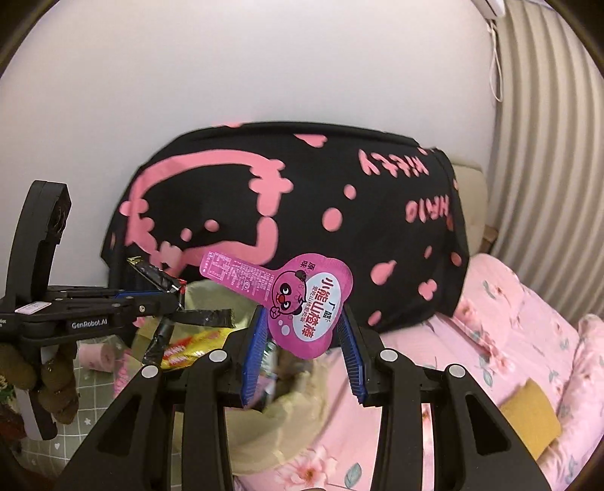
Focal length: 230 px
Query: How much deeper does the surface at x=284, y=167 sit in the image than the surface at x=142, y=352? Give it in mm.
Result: 160 millimeters
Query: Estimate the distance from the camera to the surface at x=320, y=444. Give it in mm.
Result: 317 millimeters
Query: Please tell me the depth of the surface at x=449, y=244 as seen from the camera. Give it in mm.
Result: 697 millimeters
